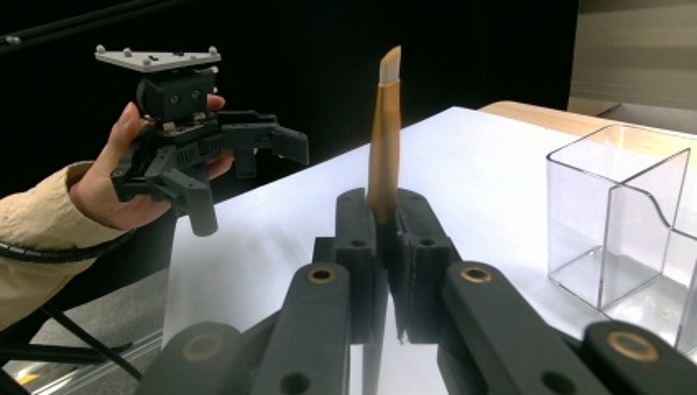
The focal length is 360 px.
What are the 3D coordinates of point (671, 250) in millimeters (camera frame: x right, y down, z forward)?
(154, 26, 168)

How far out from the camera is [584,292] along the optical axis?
23.5 cm

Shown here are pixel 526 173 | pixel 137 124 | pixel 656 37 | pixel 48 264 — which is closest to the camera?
pixel 137 124

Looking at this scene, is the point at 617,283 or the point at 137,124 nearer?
the point at 617,283

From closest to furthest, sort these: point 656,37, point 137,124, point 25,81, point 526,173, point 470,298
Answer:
1. point 470,298
2. point 137,124
3. point 526,173
4. point 25,81
5. point 656,37

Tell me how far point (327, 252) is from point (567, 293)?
0.766 ft

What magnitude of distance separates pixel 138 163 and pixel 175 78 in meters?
0.072

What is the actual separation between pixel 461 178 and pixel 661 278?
24.7 centimetres

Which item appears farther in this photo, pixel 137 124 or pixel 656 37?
pixel 656 37

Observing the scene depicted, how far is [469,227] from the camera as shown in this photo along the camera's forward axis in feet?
1.109

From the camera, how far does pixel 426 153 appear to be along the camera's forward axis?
495 mm

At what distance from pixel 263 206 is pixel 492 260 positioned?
30.9 cm

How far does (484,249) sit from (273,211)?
0.891ft

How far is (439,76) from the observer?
1077mm

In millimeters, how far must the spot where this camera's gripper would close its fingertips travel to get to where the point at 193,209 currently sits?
151

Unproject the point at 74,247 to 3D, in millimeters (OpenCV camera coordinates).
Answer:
(-235, 44, 305)

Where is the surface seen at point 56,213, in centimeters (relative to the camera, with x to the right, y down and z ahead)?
(-23.8, 1.3, 29.0)

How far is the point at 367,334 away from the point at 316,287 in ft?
0.080

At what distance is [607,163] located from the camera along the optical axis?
0.766 feet

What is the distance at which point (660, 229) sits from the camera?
0.169 m

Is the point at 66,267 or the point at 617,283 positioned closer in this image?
the point at 617,283

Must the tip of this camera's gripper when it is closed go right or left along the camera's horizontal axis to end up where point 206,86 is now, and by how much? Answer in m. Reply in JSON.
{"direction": "left", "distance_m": 0.125}

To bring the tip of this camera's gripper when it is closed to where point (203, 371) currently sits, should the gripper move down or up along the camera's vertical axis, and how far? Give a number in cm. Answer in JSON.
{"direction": "down", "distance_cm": 1.7}

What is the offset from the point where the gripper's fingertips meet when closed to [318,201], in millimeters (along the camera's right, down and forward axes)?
(-47, 0, 349)

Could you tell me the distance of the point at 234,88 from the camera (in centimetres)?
91.3

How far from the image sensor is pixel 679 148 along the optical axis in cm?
20.0

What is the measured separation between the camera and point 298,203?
47.0cm
